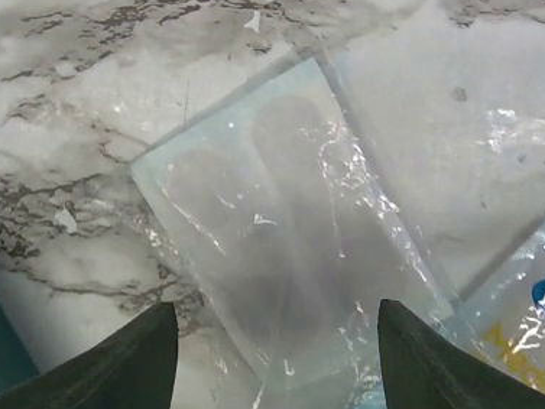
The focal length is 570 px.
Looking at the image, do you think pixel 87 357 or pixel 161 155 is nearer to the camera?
pixel 87 357

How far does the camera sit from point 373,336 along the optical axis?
18.5 cm

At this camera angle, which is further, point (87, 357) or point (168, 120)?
point (168, 120)

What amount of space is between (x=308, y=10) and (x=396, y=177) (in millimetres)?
57

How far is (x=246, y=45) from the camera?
175mm

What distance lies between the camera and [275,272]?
184mm

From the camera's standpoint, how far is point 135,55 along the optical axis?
0.18m

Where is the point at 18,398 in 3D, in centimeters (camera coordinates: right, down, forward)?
(-3.9, 2.9, 8.6)

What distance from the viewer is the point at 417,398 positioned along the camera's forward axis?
95 millimetres

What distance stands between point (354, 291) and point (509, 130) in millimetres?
70

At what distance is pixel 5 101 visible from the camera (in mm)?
183

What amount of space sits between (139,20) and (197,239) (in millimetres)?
69

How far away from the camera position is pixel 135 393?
0.353ft

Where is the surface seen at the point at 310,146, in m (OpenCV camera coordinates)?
(0.012, -0.018, 0.177)

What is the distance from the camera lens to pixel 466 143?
0.573ft

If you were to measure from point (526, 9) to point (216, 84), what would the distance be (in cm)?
9.6

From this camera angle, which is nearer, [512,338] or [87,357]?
[87,357]
